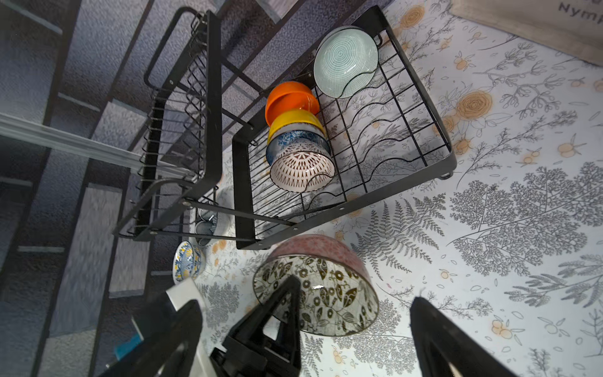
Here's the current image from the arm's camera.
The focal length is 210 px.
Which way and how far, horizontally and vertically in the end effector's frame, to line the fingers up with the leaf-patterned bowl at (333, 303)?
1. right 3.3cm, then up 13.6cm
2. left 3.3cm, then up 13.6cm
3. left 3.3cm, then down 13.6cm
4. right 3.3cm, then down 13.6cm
4.
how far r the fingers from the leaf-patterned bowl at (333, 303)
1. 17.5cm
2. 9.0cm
1.
